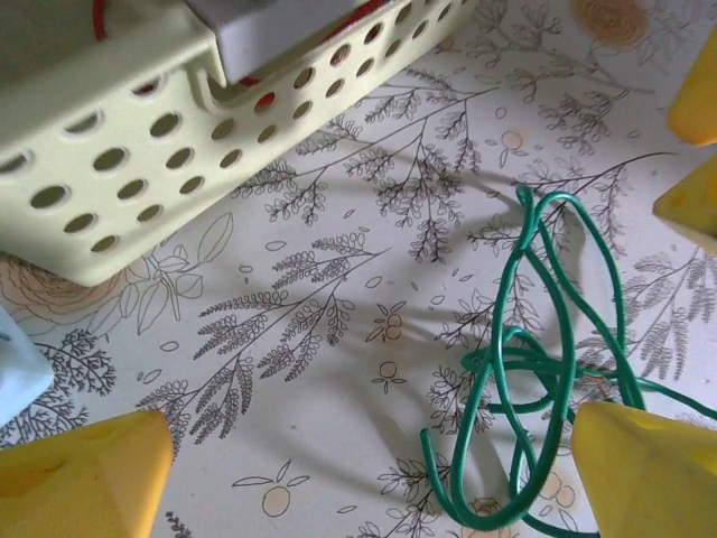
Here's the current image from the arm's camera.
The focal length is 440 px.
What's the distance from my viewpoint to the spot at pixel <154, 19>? 8 cm
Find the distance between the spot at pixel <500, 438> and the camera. 14 cm
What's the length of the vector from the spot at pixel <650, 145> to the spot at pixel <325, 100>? 15 cm
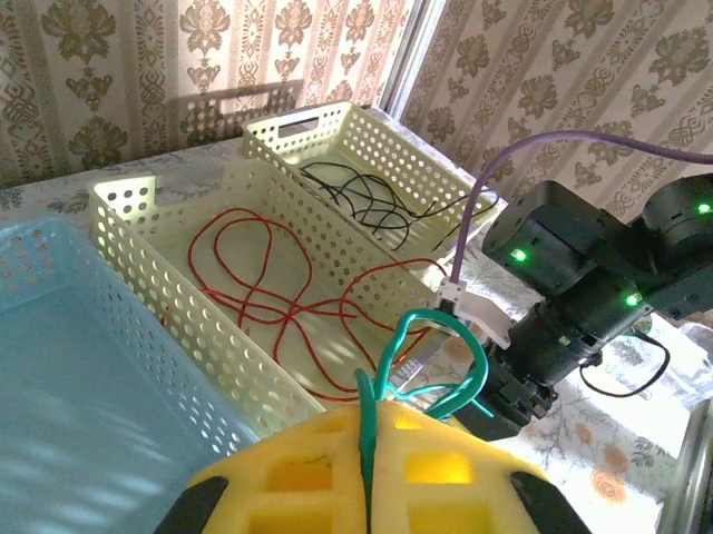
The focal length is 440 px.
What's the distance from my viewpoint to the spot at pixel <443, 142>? 87 cm
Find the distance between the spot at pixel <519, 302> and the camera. 59 cm
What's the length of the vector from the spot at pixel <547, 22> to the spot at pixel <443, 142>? 27 cm
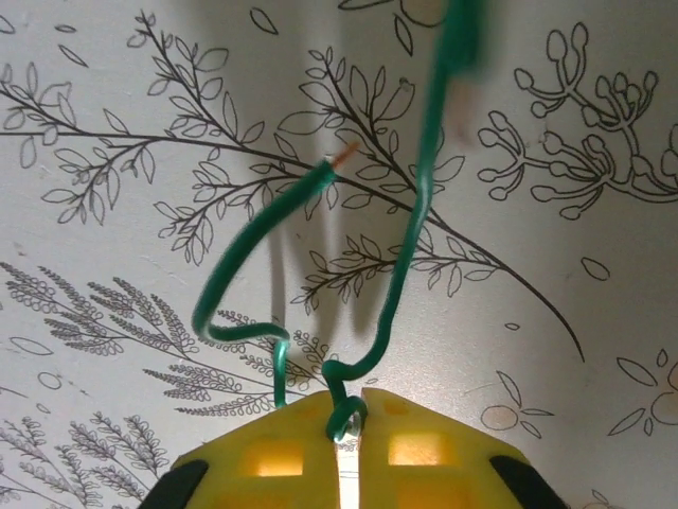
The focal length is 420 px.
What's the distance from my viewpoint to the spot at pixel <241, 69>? 7 cm
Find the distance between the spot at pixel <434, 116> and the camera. 7 cm
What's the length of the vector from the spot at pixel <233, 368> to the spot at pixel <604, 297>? 8 cm
